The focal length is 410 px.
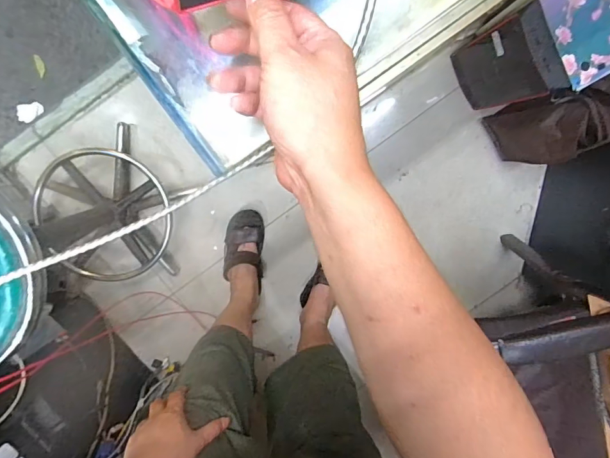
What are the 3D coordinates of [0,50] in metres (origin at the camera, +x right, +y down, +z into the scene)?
(-0.917, -0.546, 1.332)

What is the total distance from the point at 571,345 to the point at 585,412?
444 mm

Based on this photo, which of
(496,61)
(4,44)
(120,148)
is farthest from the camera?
(4,44)

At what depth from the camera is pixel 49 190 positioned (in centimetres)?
127.2

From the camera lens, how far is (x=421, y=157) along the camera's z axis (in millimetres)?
1247

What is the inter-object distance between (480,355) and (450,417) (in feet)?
0.136

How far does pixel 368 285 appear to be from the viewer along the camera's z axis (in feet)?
0.802

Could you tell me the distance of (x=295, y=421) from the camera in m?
0.762

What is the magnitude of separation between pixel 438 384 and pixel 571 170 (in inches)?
48.48

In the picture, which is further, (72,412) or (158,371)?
(158,371)

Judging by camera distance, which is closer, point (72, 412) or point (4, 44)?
point (72, 412)

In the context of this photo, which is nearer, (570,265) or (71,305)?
(570,265)

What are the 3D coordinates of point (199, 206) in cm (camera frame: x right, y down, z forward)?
(-30.8, -6.8, 125.8)

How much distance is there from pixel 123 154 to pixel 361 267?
109.7 centimetres

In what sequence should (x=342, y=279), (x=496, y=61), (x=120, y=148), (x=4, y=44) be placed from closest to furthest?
(x=342, y=279) → (x=496, y=61) → (x=120, y=148) → (x=4, y=44)

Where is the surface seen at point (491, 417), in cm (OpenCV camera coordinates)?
(11.1, 11.1, 23.2)

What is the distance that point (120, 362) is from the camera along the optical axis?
136.0 centimetres

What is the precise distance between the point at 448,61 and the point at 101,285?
1.282 metres

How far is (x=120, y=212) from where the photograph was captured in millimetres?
1155

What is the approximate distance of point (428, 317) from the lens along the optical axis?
241 millimetres

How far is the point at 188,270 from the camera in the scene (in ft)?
4.292

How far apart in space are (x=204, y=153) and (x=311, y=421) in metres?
0.563

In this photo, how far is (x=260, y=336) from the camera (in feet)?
4.554
